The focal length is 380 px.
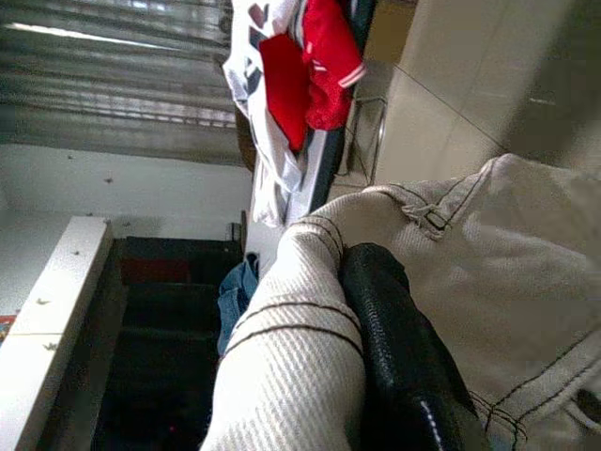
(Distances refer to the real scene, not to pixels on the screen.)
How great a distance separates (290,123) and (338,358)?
0.448 meters

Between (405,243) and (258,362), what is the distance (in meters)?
0.077

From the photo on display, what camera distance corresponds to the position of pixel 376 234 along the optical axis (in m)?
0.118

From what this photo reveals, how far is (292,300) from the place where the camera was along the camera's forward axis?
6.5cm

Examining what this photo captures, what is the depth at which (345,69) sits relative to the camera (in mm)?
386

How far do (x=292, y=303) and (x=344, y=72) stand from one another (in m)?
0.370

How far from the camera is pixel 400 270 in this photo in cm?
8.4

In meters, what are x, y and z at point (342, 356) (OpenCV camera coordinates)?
(0.007, 0.021, 0.059)

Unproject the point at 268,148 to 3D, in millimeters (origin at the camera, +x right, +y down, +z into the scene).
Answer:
(-40, -102, 502)

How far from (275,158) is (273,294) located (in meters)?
0.452

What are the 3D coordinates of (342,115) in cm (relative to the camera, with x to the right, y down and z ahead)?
(5.0, -12.3, 41.6)

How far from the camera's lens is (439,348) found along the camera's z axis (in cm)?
6.2

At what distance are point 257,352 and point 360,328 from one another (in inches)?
0.72

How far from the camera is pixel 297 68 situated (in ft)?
1.458

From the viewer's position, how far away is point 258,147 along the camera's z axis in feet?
1.674

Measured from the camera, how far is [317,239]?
0.297 ft

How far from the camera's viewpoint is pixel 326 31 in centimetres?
37.7
